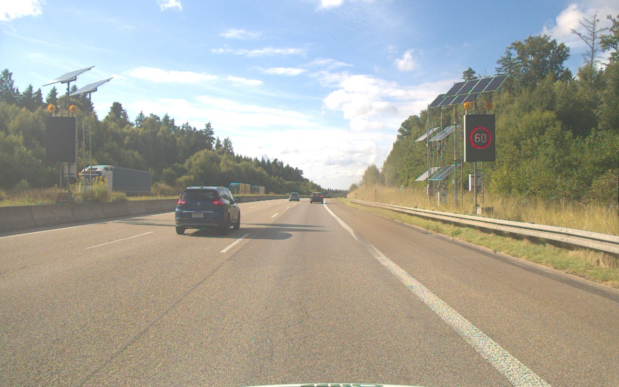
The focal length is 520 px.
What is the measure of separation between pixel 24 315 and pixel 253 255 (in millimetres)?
6620

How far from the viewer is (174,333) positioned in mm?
5668

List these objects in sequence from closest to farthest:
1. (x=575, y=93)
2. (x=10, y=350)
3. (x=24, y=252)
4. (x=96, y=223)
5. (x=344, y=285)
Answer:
(x=10, y=350) < (x=344, y=285) < (x=24, y=252) < (x=96, y=223) < (x=575, y=93)

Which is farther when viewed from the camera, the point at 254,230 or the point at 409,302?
the point at 254,230

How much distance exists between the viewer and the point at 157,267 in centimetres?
1057

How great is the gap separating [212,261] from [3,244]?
702 cm

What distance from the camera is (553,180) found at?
3308 centimetres

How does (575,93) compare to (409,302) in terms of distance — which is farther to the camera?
(575,93)

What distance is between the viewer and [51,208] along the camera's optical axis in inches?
853

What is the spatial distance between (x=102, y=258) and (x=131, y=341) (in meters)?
7.09

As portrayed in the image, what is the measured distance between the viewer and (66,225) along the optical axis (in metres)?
21.8

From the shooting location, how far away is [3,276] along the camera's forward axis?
915cm

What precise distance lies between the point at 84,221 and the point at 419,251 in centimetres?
1707

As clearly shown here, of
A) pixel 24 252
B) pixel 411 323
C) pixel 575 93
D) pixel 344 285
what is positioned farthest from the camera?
pixel 575 93

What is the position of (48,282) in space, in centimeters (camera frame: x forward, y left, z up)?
(867, 444, -146)

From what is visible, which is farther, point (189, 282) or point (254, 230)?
point (254, 230)

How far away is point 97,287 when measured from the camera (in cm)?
816

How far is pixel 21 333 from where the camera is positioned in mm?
5546

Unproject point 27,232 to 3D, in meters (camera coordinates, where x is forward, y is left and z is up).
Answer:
(19.03, 10.48, -1.45)

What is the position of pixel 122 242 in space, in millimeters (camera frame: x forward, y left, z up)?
(15314, 5644, -1459)

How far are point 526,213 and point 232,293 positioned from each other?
690 inches

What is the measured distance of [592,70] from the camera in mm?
69706

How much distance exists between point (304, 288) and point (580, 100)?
71.8m
